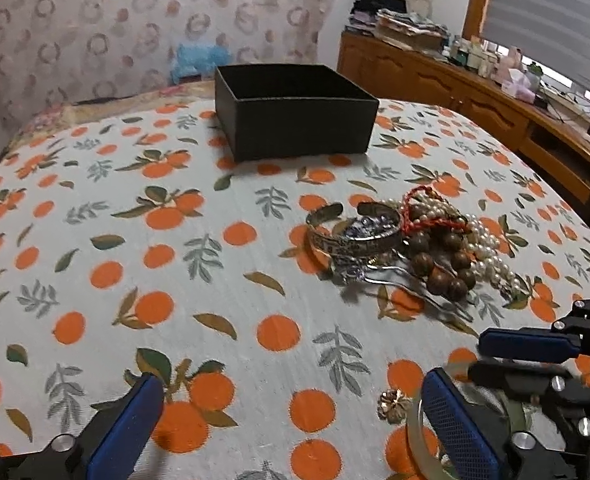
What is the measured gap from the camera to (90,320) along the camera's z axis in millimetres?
146

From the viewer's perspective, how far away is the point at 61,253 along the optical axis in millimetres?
178

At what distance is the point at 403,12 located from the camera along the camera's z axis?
1.69 m

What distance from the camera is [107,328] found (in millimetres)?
144

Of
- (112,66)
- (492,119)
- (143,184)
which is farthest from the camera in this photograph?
(112,66)

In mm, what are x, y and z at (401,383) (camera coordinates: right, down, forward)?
(51, 68, 140)

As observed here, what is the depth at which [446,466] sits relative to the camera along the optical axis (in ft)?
0.35

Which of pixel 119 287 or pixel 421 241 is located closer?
pixel 119 287

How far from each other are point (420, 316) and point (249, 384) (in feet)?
0.33

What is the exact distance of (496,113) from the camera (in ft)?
3.76

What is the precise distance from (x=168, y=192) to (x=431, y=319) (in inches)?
7.84

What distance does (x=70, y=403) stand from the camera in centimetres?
11.1

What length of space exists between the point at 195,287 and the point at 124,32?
207.4cm

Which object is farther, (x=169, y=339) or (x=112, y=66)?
(x=112, y=66)

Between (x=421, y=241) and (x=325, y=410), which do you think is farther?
(x=421, y=241)

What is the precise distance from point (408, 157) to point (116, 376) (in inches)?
12.24

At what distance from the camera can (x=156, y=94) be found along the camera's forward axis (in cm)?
122.1

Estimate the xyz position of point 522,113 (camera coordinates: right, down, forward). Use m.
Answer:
(0.915, -0.553, 1.024)

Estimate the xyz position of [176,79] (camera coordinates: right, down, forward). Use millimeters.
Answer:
(-709, -996, 1730)

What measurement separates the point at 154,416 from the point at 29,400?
0.09 meters

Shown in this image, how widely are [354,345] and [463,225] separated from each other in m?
0.11

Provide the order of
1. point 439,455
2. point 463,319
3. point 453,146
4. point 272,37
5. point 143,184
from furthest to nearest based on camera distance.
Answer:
point 272,37, point 453,146, point 143,184, point 463,319, point 439,455

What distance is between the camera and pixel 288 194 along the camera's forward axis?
0.24 m
